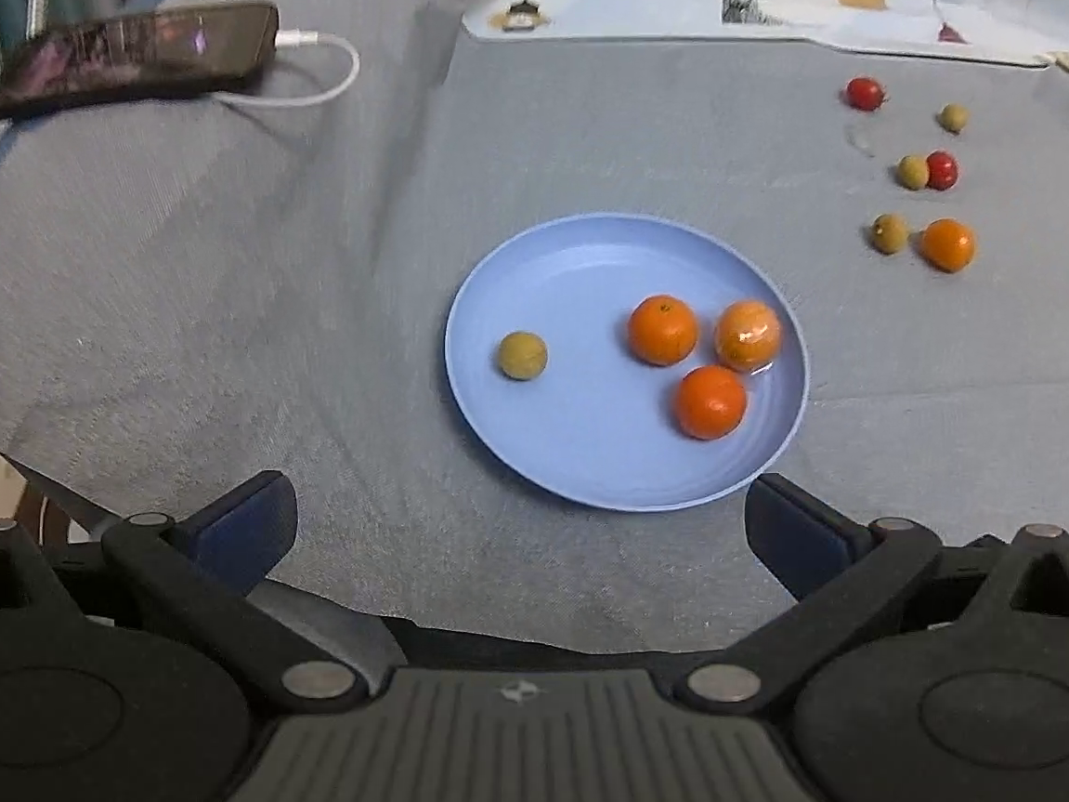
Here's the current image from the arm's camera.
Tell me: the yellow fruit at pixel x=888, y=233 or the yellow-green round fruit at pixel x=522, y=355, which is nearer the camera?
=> The yellow-green round fruit
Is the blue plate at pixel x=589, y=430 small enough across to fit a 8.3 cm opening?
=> Nope
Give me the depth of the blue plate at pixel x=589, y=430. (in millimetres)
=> 353 mm
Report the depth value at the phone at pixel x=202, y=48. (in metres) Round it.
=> 0.30 m
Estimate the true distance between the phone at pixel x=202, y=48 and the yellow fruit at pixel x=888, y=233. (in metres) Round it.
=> 0.44 m
